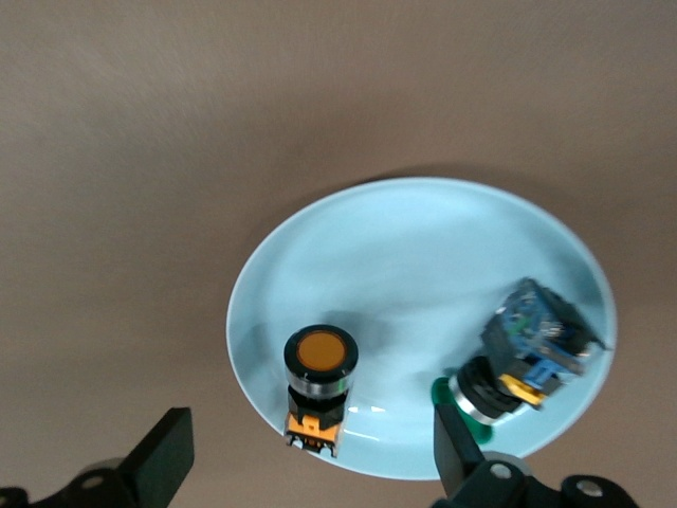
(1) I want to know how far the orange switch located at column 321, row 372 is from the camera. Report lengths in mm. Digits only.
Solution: 181
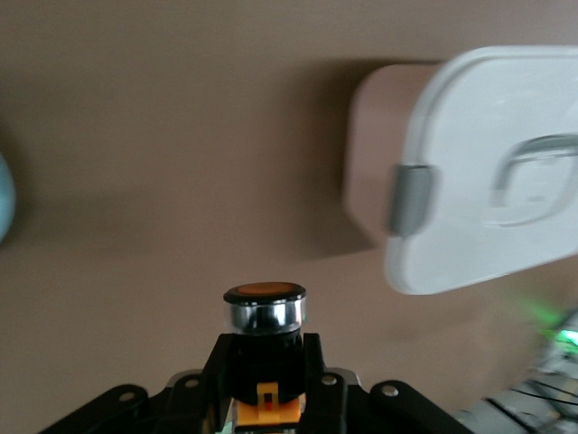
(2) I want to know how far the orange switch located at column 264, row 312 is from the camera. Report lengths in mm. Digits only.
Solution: 139
